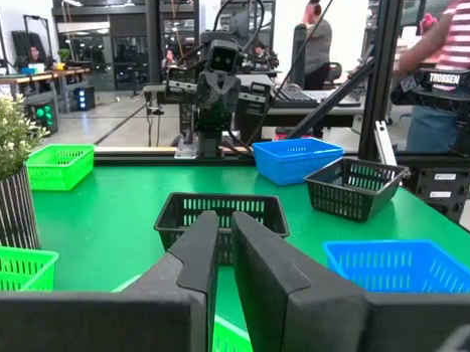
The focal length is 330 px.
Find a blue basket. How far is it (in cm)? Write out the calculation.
Location: (289, 159)
Edges: (257, 165), (341, 156)
Apparent span = √((341 - 257)² + (165 - 156)²) = 84 px
Physical span ≈ 16.6 cm
Distance from the camera = focal length · physical span / apparent span = 330 · 16.6 / 84 = 65.2 cm
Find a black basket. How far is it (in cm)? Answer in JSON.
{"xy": [184, 206], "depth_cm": 47.3}
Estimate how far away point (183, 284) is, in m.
0.062
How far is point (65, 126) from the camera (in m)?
3.958
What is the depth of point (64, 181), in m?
0.615
